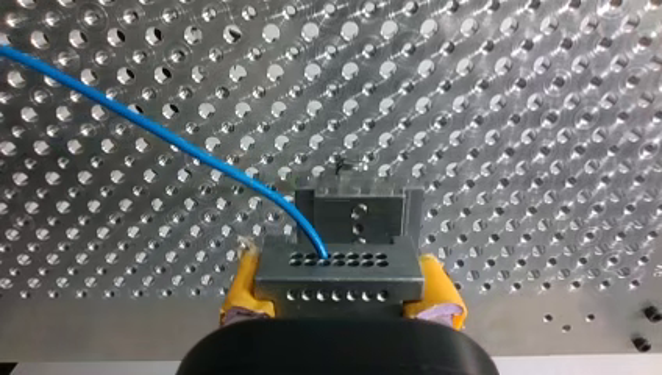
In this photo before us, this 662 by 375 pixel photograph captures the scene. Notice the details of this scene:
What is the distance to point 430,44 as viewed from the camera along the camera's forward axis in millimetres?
243

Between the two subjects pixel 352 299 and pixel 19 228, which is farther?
pixel 19 228

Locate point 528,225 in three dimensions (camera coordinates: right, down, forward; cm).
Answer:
(12.3, 1.6, 29.7)

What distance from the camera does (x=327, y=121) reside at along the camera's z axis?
0.866ft

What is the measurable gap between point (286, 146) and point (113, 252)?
0.462 ft

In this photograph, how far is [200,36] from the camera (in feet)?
0.796

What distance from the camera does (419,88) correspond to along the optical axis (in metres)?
0.254

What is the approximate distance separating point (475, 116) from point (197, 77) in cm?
15.4

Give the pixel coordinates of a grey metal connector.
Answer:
(336,271)

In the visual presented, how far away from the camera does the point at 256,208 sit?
29.4cm

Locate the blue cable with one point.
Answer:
(156, 130)

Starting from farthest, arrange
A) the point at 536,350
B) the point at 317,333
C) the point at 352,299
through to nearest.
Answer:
the point at 536,350, the point at 352,299, the point at 317,333

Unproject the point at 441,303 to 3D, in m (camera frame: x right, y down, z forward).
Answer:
(0.027, 0.026, 0.117)

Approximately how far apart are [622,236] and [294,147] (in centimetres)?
21.6

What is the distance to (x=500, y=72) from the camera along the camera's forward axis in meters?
0.250

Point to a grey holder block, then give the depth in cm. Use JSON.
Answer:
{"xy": [359, 210], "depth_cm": 13.7}

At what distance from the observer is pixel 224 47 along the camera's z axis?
0.245 metres

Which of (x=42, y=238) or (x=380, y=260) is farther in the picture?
(x=42, y=238)

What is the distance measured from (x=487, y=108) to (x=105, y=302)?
28.5 cm

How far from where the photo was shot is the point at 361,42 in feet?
0.797
